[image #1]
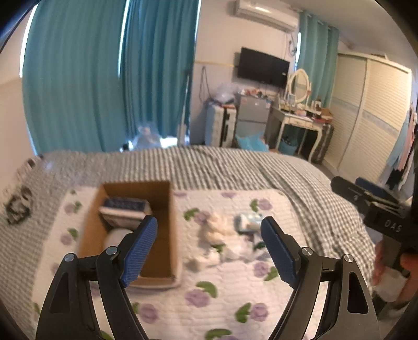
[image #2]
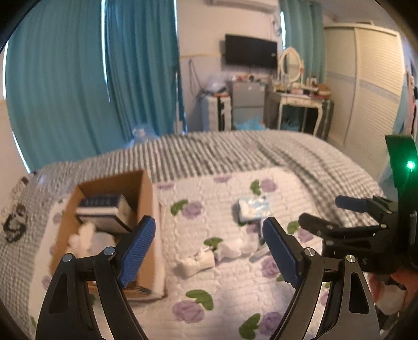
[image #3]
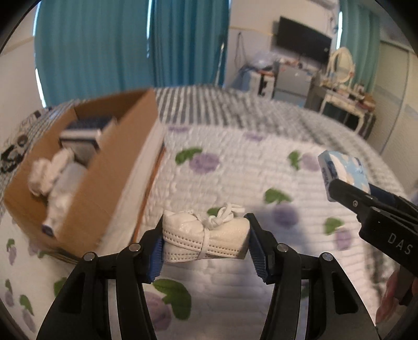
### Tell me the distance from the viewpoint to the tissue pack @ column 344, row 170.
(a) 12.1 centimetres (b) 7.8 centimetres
(a)

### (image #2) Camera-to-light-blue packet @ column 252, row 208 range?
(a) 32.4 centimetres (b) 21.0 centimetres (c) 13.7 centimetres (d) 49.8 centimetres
(a)

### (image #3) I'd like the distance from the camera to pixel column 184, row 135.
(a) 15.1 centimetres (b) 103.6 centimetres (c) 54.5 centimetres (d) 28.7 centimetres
(d)

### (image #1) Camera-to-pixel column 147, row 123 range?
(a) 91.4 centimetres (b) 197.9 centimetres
(b)

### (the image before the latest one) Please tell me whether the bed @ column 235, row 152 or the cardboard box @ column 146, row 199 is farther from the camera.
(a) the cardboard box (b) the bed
(b)

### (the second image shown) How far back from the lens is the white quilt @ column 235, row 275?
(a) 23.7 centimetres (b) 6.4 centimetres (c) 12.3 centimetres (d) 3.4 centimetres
(a)

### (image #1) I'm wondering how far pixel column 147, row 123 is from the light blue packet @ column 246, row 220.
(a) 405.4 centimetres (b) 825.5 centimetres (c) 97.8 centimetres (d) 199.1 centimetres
(d)

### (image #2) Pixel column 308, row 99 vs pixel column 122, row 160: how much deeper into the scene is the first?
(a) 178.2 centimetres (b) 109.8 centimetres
(b)

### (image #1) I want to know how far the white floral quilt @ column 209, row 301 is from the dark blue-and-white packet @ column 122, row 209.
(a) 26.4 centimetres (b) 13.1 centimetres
(a)

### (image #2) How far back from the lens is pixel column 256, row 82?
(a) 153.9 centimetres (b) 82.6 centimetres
(a)

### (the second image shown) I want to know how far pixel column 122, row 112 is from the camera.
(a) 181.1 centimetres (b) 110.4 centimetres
(a)

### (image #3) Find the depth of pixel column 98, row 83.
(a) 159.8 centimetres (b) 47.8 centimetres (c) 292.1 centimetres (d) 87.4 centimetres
(d)

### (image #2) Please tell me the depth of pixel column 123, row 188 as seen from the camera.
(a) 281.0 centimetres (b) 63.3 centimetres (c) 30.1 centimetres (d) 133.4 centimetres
(c)

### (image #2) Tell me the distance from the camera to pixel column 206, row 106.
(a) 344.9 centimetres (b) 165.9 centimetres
(b)

